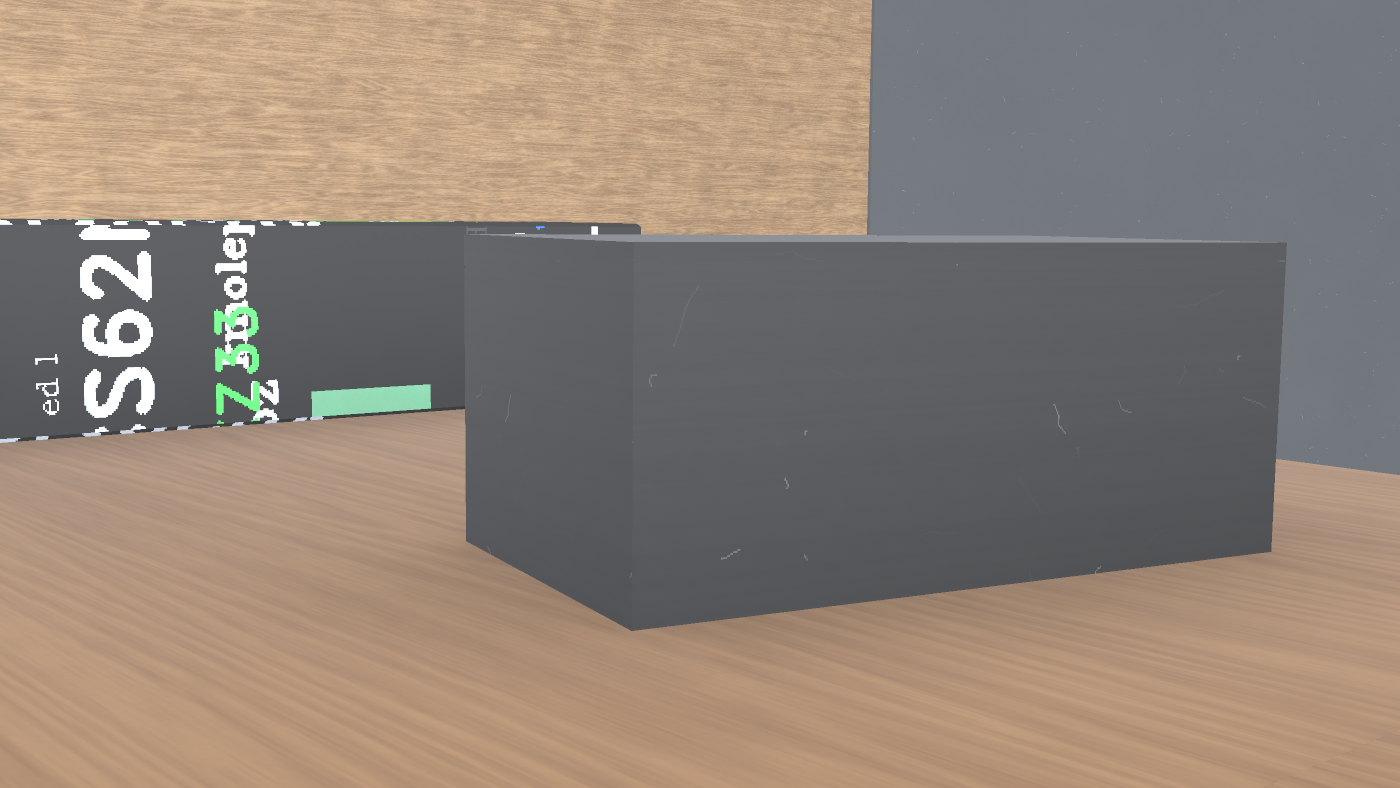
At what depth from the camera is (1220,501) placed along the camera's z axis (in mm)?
211

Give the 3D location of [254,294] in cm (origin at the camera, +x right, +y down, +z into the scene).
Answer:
(-9.2, -2.1, 33.1)

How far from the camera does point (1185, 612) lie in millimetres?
183

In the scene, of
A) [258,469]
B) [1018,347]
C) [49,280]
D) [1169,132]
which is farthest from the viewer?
[1169,132]

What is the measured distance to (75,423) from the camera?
12.29 inches

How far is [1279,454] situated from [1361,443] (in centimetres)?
3.1

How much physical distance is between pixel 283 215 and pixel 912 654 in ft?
10.487

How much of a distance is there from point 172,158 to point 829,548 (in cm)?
308.4

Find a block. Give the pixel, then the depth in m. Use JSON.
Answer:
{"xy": [862, 413], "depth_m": 0.184}

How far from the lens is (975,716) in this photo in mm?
144

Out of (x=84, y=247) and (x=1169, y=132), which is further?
(x=1169, y=132)

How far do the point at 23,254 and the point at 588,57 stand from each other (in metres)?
3.470

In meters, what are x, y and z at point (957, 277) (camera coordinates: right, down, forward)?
(0.030, -0.014, 0.188)

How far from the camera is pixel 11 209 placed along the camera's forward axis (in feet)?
9.411

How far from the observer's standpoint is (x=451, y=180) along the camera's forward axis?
347.5cm

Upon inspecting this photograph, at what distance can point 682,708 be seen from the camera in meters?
0.146

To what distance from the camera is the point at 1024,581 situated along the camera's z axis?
0.197m
